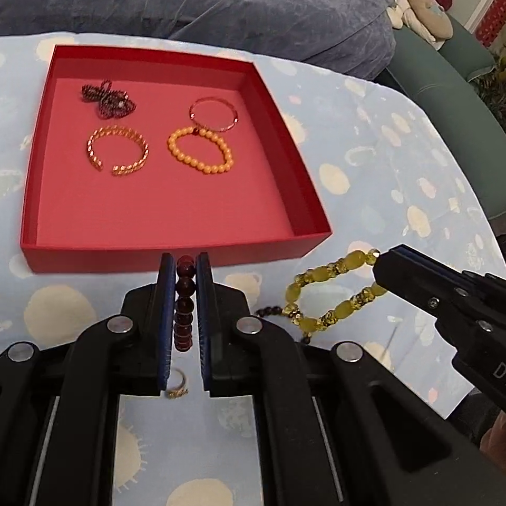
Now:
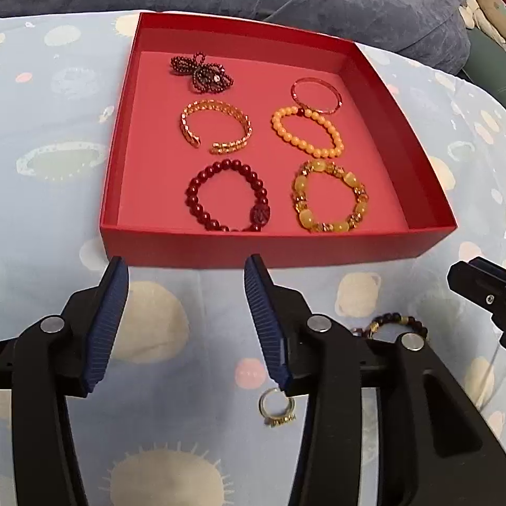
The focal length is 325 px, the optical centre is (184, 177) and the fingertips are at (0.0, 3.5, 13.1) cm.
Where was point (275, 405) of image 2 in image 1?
[172, 381]
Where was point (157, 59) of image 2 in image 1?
[70, 87]
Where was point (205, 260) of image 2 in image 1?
[105, 268]
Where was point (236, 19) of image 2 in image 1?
[143, 45]
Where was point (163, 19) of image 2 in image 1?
[75, 49]
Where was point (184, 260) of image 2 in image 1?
[91, 269]
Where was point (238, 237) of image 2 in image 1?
[134, 250]
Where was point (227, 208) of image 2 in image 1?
[124, 225]
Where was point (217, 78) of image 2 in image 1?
[121, 103]
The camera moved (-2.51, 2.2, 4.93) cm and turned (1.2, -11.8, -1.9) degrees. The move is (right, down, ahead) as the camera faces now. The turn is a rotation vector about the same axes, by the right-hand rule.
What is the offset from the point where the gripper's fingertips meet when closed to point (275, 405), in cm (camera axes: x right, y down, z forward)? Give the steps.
Match in image 1: (172, 381)
Lens distortion: too large to triangulate
Estimated depth ≈ 14.6 cm
Right of the camera ≈ 5.1 cm
Down from the camera ≈ 12.9 cm
From the fingertips = (right, down, depth) − fingertips = (5.1, 12.9, 14.6) − (0.0, 3.5, 13.1) = (5.1, 9.4, 1.5) cm
If I closed now, would that point be between the fingertips? no
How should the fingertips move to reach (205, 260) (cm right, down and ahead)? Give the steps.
Match in image 1: (105, 268)
Lens distortion: too large to triangulate
Estimated depth ≈ 18.2 cm
Right of the camera = (x − centre x) × depth ÷ focal length = (205 − 184) × 18.2 ÷ 325 = 1.2 cm
Down from the camera = (y − centre y) × depth ÷ focal length = (260 − 177) × 18.2 ÷ 325 = 4.6 cm
From the fingertips = (right, down, depth) − fingertips = (1.2, 4.6, 18.2) − (0.0, 3.5, 13.1) = (1.2, 1.1, 5.1) cm
If I closed now, would that point be between the fingertips? no
